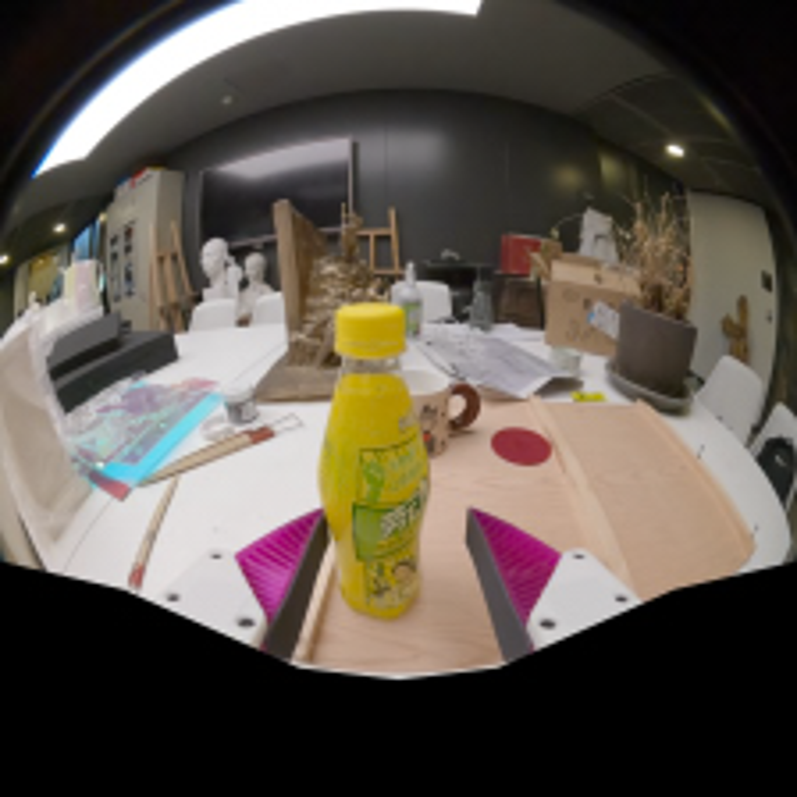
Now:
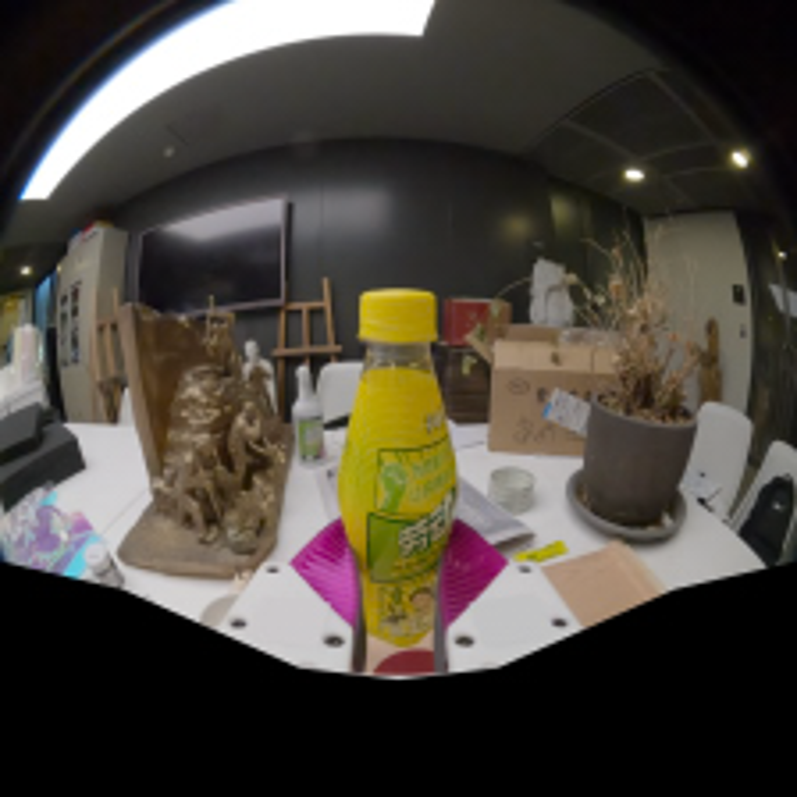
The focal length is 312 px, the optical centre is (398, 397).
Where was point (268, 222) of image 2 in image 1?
[335, 158]
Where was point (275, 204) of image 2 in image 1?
[341, 143]
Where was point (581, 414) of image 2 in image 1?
[616, 322]
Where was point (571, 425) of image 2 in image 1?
[608, 330]
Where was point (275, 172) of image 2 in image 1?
[338, 116]
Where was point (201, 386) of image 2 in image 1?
[337, 266]
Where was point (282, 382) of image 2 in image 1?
hidden
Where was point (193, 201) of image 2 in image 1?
[255, 141]
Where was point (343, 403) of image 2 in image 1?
hidden
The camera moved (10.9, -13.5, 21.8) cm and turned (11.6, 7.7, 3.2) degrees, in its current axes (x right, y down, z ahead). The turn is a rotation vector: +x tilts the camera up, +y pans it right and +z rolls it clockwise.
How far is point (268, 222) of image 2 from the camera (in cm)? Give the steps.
Match in image 1: (335, 158)
Lens distortion: too large to triangulate
Depth ≈ 194.0 cm
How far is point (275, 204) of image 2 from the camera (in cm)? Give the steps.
Match in image 1: (341, 143)
Lens distortion: too large to triangulate
Depth ≈ 190.8 cm
